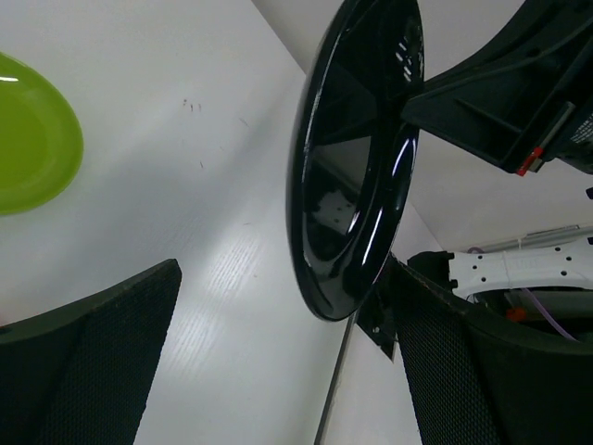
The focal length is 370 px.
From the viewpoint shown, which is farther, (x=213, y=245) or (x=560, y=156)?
(x=213, y=245)

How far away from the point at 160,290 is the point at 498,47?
0.233 meters

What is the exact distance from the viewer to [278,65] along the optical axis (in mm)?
653

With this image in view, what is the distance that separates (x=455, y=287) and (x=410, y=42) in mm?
453

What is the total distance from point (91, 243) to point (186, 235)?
0.341 feet

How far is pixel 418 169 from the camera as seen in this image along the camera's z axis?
2.662ft

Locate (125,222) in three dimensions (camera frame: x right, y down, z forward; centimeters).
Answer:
(-17.7, -0.4, 37.5)

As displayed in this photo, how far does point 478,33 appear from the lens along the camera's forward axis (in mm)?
594

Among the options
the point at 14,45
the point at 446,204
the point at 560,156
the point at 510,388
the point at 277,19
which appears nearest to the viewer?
the point at 510,388

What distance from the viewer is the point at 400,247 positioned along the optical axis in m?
0.790

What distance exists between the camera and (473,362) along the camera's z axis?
0.250 ft

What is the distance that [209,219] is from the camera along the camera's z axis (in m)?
0.454

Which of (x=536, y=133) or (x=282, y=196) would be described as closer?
(x=536, y=133)

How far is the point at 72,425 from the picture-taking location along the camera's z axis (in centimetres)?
8.0

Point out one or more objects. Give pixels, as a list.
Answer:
- plate (357, 167)

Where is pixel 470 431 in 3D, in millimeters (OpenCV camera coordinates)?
(38, 45, 78)

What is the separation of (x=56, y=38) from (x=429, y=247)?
0.824 metres

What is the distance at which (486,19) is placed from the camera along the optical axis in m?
0.577
